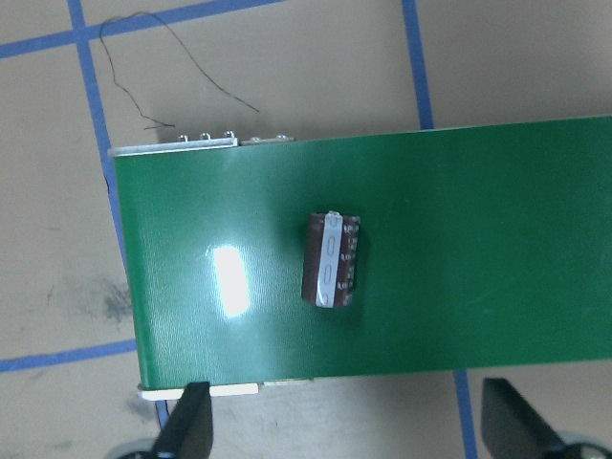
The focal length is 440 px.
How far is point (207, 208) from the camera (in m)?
0.272
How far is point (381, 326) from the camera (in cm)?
27.5
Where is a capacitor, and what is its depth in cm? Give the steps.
Location: (328, 277)
Edges: (325, 307), (335, 211)
Size in pixels = √((335 - 325)² + (307 - 211)²) = 97 px
Physical size ≈ 5.6 cm
Distance from the camera = focal length × physical size / size in pixels = 440 × 5.6 / 97 = 25.4 cm
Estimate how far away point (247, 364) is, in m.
0.278
